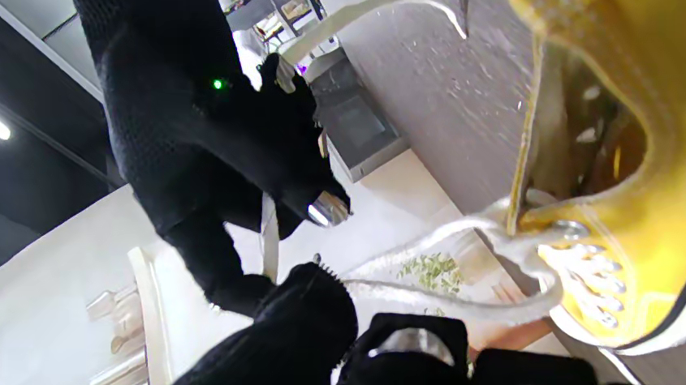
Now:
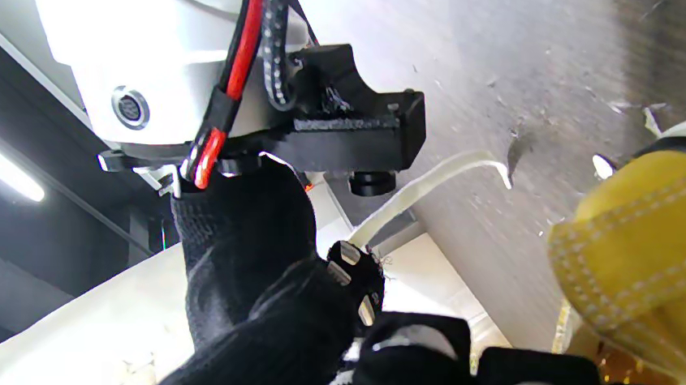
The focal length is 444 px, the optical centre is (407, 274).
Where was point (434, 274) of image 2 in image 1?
[418, 189]
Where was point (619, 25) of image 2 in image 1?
out of view
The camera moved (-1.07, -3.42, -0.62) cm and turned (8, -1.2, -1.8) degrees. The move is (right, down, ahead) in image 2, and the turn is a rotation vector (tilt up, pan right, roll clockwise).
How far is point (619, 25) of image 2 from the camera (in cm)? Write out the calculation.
Match in image 1: out of view, so can't triangulate
Depth ≈ 12.9 cm
